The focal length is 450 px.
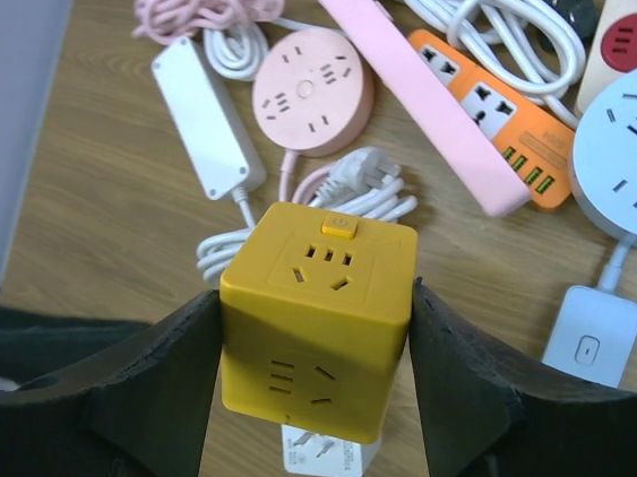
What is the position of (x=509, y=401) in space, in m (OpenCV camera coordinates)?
(0.027, 0.023, 0.062)

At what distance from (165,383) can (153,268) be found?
391 millimetres

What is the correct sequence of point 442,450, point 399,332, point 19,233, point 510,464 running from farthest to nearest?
1. point 19,233
2. point 399,332
3. point 442,450
4. point 510,464

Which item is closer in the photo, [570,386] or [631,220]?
[570,386]

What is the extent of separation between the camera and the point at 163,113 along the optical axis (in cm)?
46.5

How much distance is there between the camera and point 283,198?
0.38m

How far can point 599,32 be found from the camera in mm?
273

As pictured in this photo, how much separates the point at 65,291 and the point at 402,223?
1.317 ft

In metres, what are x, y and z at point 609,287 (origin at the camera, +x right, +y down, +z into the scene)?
(0.184, 0.031, 0.274)

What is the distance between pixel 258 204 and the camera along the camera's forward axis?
41.2 cm

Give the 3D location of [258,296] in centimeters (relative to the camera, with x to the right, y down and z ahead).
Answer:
(-1.8, 1.7, 13.2)

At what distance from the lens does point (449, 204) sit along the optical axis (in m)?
0.34

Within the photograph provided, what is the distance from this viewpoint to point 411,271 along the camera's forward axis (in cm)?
14.7

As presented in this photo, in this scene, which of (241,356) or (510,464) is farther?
(241,356)

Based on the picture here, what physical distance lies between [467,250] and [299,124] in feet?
0.54

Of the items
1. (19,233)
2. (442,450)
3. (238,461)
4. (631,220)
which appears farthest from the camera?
(19,233)

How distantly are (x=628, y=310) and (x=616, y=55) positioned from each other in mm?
157

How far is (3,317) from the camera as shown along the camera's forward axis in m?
0.17

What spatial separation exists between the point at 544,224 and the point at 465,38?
0.459ft

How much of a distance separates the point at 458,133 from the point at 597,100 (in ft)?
0.25

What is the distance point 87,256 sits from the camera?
506mm

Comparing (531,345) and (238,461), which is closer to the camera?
(531,345)

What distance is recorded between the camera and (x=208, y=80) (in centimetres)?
40.2
